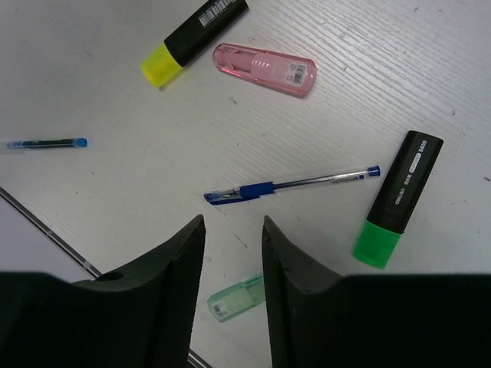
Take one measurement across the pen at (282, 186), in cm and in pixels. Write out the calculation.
Actual span: about 14.8 cm
Edges: (205, 199), (379, 170)
Span in pixels = sqrt((379 - 205)^2 + (199 - 170)^2) = 176 px
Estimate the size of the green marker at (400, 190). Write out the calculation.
Actual span: about 10.3 cm
Edges: (367, 263), (427, 135)
Span in pixels = sqrt((427 - 367)^2 + (263 - 135)^2) = 141 px
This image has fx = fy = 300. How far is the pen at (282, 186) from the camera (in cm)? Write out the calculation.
Depth = focal length * actual span / span in pixels = 300 * 14.8 / 176 = 25.2 cm
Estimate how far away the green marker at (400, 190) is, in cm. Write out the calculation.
Depth = focal length * actual span / span in pixels = 300 * 10.3 / 141 = 21.9 cm
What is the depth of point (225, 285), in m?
0.295
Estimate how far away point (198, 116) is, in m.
0.270
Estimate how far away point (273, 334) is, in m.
0.101
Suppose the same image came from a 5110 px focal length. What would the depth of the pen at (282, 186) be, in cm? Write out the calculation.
Depth = focal length * actual span / span in pixels = 5110 * 14.8 / 176 = 429.7 cm
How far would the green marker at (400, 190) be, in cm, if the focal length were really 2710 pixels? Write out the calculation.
Depth = focal length * actual span / span in pixels = 2710 * 10.3 / 141 = 198.0 cm
